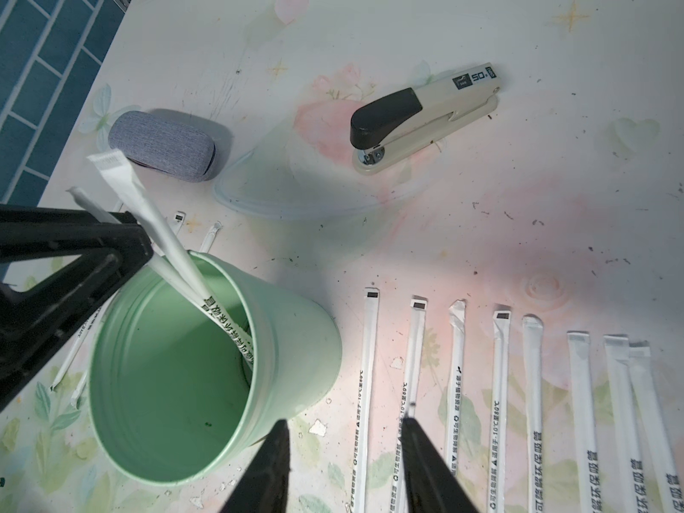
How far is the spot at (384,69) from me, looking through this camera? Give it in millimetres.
About 351 millimetres.
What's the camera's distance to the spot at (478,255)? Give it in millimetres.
I'd say 274 millimetres.
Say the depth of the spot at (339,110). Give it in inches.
Roughly 13.8 inches from the viewpoint.
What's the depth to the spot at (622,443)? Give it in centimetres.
The depth is 21.7 centimetres.
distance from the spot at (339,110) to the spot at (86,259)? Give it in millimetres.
Roughly 305 millimetres.
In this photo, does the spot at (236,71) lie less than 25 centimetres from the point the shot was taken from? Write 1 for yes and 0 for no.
0
